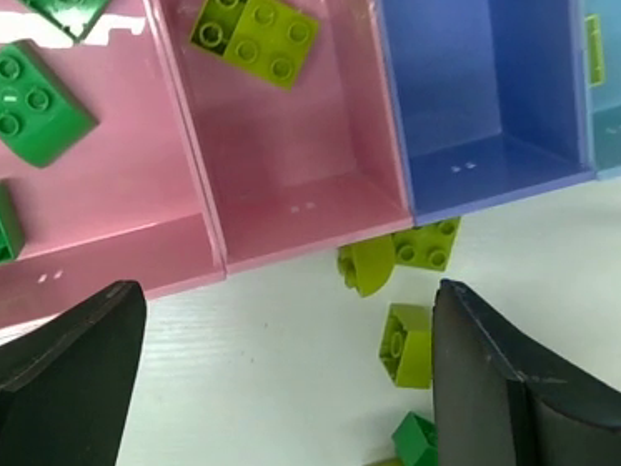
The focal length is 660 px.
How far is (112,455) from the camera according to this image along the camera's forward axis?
126 mm

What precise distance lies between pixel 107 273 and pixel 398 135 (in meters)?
0.129

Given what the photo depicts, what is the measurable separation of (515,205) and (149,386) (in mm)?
212

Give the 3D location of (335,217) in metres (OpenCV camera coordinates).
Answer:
(0.010, -0.006, 0.266)

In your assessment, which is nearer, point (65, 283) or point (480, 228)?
point (65, 283)

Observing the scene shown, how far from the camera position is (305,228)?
0.857ft

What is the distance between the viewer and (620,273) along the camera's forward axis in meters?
0.365

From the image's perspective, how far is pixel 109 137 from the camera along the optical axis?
11.45 inches

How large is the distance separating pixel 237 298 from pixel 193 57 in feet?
0.394

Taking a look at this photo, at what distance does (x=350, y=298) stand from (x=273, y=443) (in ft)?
0.311

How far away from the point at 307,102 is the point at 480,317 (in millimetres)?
200

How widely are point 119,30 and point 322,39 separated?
3.50 inches

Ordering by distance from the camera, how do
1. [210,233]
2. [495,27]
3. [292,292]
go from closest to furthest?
1. [210,233]
2. [495,27]
3. [292,292]

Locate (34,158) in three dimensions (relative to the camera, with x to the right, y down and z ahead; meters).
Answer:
(-0.118, -0.032, 0.274)

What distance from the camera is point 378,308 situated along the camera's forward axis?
34.7cm

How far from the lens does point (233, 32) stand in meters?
0.268

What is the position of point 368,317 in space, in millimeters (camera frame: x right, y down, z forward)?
(31, 44, 347)

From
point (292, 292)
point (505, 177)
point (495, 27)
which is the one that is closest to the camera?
point (505, 177)

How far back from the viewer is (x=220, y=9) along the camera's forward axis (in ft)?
0.894

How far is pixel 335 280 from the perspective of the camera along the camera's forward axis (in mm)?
337

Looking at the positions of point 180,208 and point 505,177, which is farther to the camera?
point 180,208

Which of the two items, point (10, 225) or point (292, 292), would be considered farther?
point (292, 292)

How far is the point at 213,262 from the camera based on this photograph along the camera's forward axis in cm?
25.3
